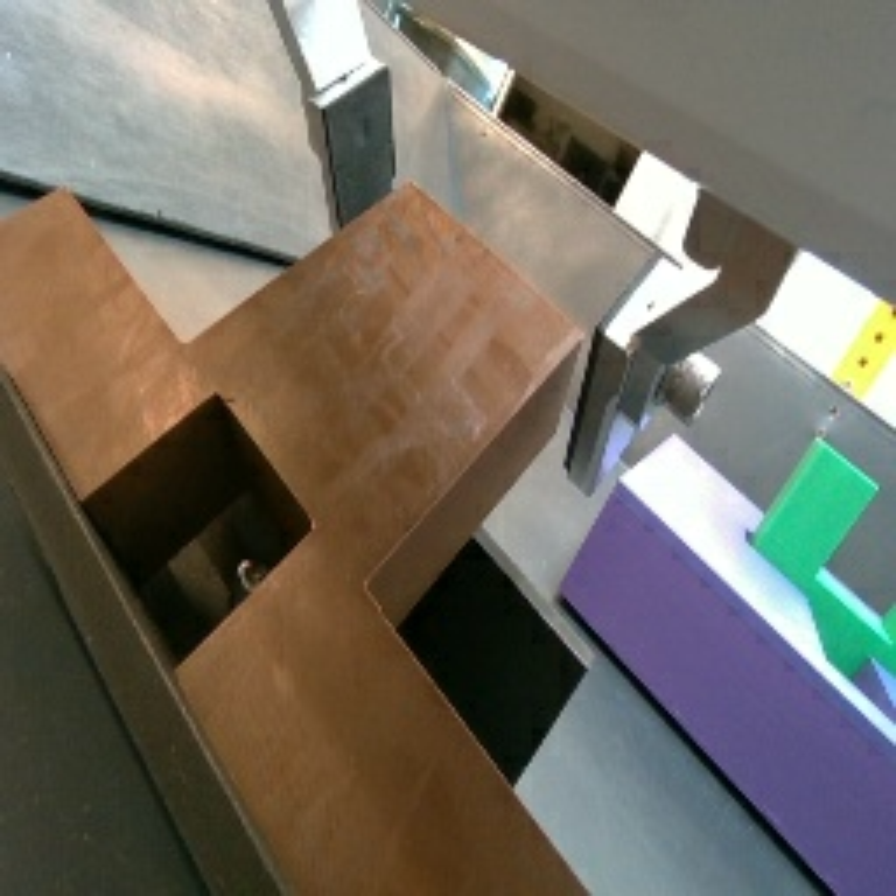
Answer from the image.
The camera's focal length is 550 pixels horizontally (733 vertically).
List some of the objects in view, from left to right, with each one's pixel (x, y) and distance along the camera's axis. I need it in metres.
1. brown wooden block: [306, 467]; 0.109 m
2. purple box: [670, 579]; 0.231 m
3. green plastic block: [820, 502]; 0.286 m
4. green plastic block: [852, 631]; 0.283 m

